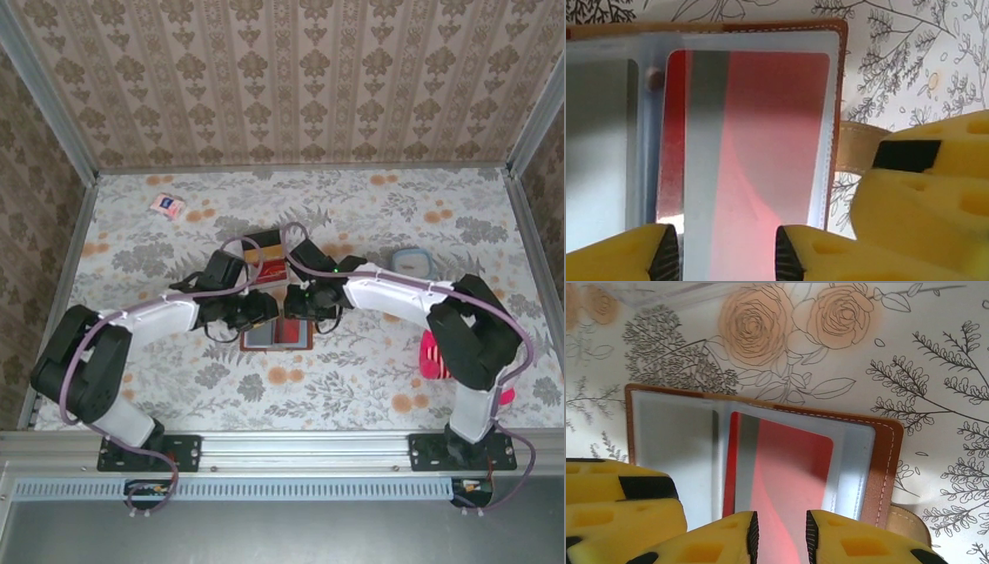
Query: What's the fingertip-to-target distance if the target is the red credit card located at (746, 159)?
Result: 4.5 cm.
